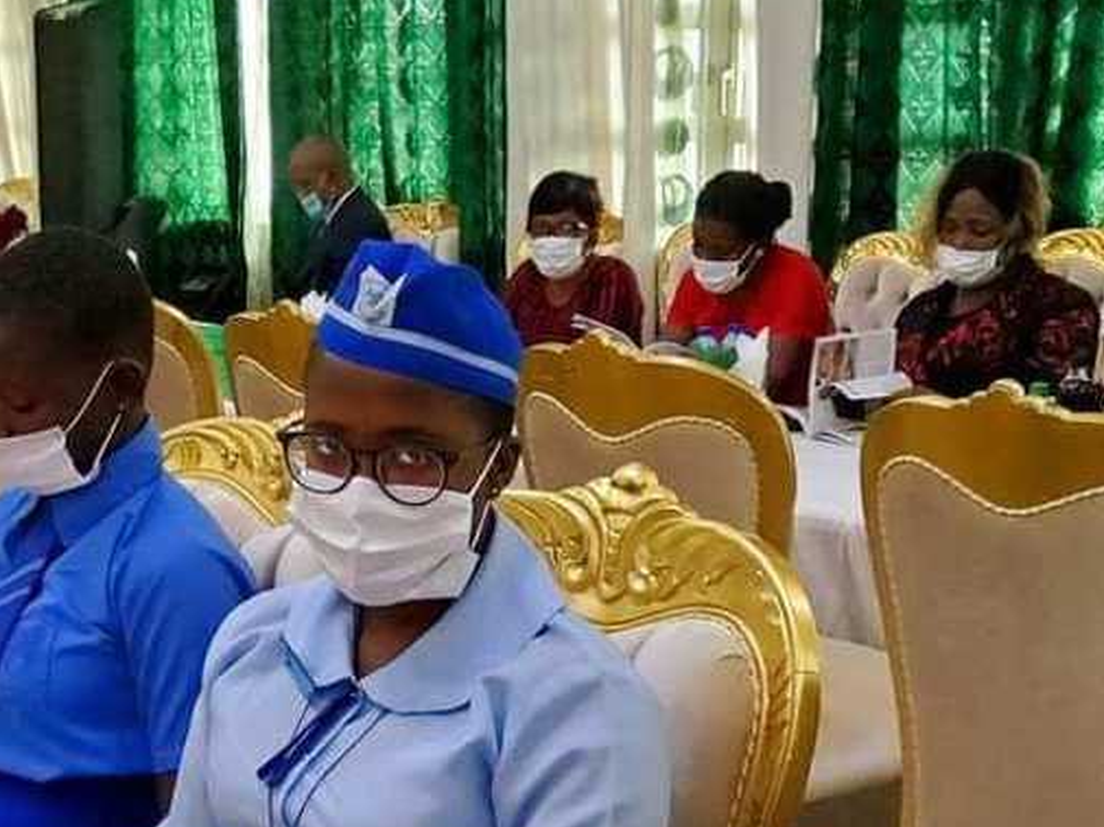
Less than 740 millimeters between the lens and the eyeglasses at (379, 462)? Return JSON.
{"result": false}
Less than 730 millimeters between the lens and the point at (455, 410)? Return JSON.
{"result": false}
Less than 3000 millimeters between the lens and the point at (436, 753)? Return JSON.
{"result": true}
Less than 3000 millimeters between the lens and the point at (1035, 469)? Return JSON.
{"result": true}
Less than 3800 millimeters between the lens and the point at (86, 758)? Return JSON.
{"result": true}
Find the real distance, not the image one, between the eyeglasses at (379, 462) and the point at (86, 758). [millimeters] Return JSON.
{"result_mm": 448}
